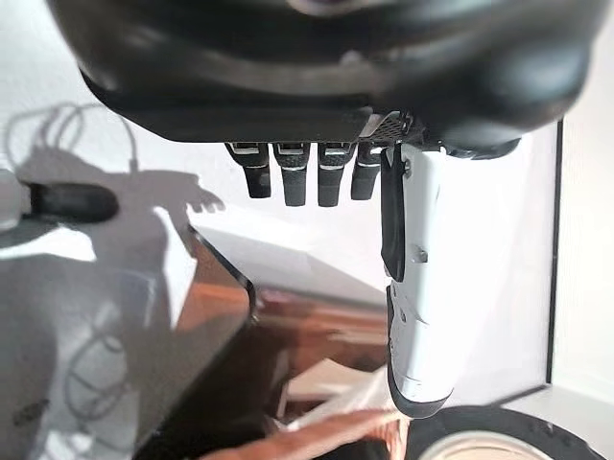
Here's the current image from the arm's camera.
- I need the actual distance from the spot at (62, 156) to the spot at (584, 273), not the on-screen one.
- 1.668 metres.
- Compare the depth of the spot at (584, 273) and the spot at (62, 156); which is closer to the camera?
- The spot at (62, 156).
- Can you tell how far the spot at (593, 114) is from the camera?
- 1.134 metres.
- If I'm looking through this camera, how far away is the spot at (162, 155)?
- 0.562 metres.
